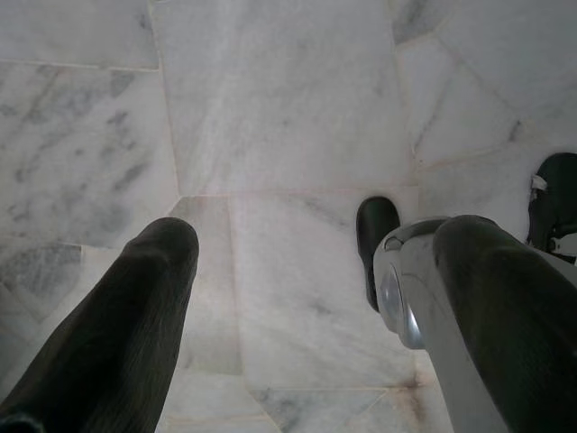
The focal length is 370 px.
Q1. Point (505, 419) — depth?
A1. 7.3 centimetres

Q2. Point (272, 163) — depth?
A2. 60.5 centimetres

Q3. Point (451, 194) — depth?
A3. 58.7 centimetres

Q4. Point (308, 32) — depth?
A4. 57.0 centimetres

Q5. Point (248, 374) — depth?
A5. 67.1 centimetres

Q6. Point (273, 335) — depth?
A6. 65.3 centimetres

